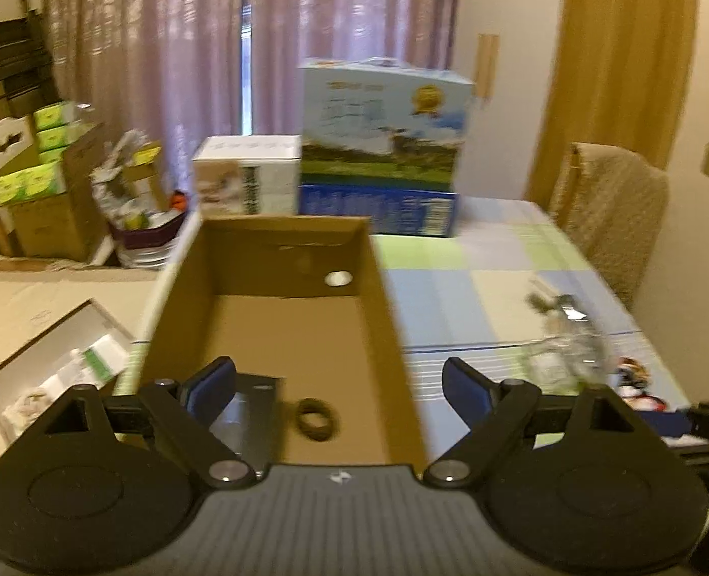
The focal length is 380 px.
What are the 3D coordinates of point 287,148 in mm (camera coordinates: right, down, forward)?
(-120, -251, 638)

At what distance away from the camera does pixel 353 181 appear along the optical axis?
62.7cm

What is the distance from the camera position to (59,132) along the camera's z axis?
974mm

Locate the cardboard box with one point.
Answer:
(376, 274)

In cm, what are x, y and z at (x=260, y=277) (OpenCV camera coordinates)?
(-12.9, -1.5, 50.8)

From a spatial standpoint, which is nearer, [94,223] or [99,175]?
[99,175]

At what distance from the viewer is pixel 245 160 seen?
59.4cm

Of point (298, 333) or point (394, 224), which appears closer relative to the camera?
point (298, 333)

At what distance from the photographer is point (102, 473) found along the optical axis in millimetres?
51

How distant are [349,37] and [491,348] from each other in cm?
139.8

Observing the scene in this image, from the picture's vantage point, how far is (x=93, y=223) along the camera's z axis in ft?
3.454

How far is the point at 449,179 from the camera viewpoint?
63.3 centimetres

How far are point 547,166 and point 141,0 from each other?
66.37 inches

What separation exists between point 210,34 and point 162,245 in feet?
3.048

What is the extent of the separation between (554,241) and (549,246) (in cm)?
3.1

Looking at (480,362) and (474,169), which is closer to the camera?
(480,362)

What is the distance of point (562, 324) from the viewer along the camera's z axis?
0.492 meters

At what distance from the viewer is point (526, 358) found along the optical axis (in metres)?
0.481
